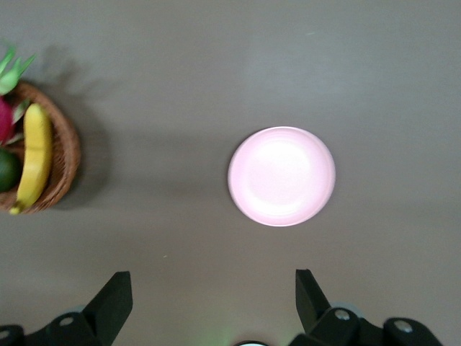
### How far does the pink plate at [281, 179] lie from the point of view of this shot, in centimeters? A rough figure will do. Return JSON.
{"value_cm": 55}

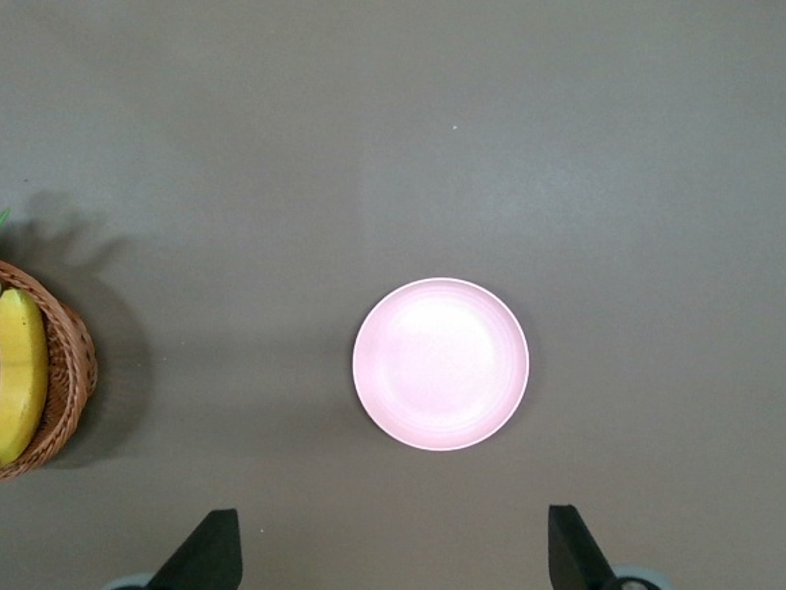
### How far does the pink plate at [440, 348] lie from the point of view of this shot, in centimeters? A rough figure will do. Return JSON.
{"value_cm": 60}

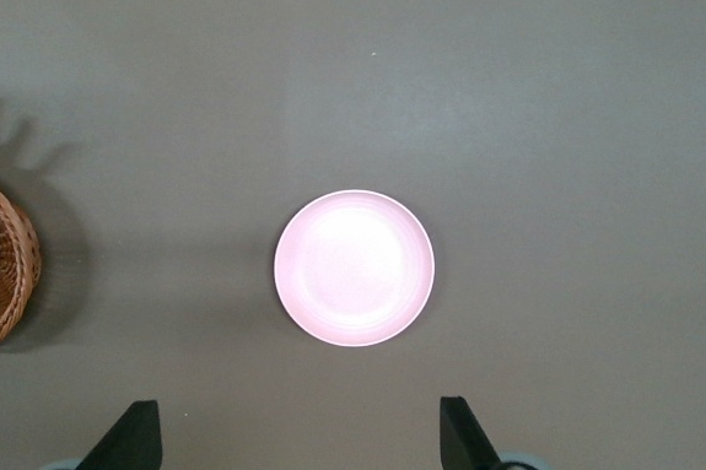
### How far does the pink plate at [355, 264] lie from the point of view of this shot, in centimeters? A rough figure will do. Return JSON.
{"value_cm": 60}

